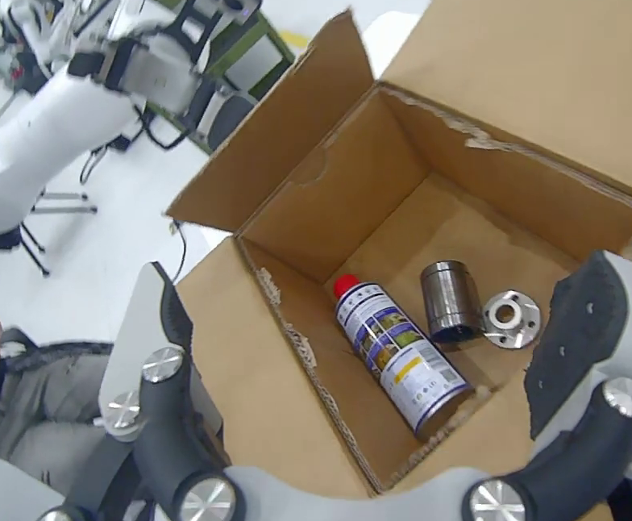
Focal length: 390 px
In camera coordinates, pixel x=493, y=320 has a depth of 35.8 cm.
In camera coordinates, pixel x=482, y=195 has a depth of 41.7 cm.
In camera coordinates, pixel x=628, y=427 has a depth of 5.8 cm.
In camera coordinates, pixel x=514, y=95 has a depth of 26.8 cm.
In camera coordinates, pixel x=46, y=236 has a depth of 320.1 cm.
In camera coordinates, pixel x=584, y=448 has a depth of 5.9 cm.
